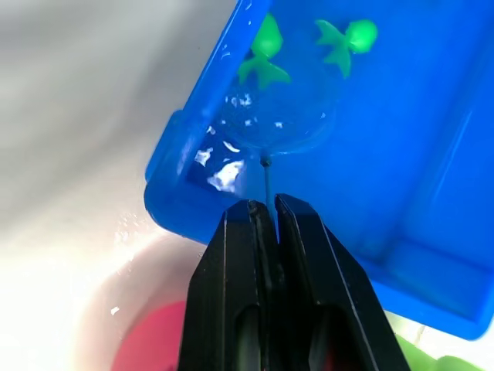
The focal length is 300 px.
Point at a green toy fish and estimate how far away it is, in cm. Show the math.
Location: (359, 38)
Edges: (346, 31), (346, 77)
Span in pixels = 77 - 31 = 46 px
True span ~ 2.8 cm
Depth = focal length * true span / span in pixels = 300 * 2.8 / 46 = 18.3 cm
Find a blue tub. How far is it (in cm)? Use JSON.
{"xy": [387, 147], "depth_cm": 21.4}
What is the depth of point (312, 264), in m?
0.061
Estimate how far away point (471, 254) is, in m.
0.186
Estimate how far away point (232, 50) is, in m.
0.136
